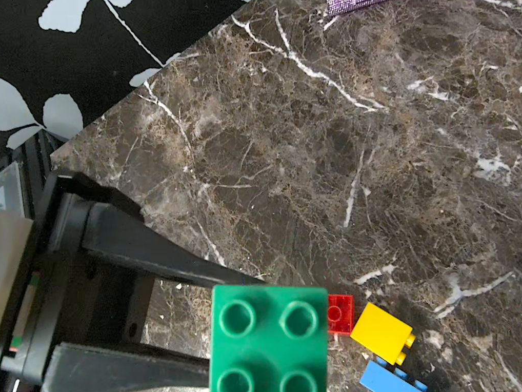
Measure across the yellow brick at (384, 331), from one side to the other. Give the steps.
Actual size ≈ 3.2 cm
Edges: (372, 352), (394, 317)
Size in pixels = √((394 − 372)² + (352 − 317)²) = 41 px
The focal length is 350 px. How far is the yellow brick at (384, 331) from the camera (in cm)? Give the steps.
Depth = focal length × actual size ÷ size in pixels = 350 × 3.2 ÷ 41 = 27.3 cm
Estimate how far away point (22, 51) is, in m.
0.493
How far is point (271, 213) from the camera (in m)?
0.386
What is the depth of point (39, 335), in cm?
13.8
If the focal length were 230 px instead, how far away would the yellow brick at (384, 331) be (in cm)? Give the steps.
Depth = focal length × actual size ÷ size in pixels = 230 × 3.2 ÷ 41 = 18.0 cm
